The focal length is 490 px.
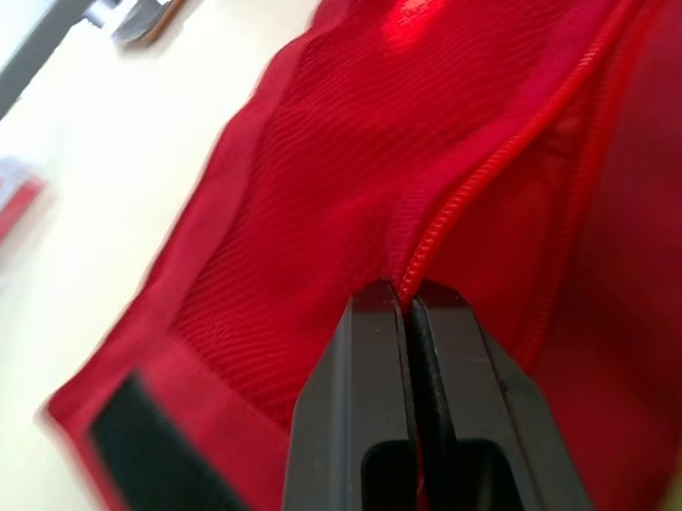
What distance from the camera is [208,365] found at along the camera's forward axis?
125 millimetres

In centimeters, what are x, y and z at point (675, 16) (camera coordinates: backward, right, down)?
(-12.5, 9.1, -6.5)

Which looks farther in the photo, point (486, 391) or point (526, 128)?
point (526, 128)

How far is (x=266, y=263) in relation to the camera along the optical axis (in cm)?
13.2

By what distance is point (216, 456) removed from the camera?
0.111 m

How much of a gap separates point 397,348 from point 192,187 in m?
0.159

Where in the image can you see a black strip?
(157, 466)

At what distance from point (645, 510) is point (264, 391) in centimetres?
7.7

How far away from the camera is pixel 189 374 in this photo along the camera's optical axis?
0.420 ft

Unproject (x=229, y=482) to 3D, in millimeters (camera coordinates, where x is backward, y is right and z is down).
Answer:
(-106, -24, 50)

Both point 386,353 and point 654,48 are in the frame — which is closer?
point 386,353

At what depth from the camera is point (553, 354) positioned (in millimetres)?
101

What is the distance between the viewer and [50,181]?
31.4cm

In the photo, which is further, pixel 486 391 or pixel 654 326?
pixel 654 326

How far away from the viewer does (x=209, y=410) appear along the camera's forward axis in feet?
0.385

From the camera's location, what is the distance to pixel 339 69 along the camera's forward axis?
0.483ft

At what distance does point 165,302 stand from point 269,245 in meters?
0.045

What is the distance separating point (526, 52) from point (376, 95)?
42 mm
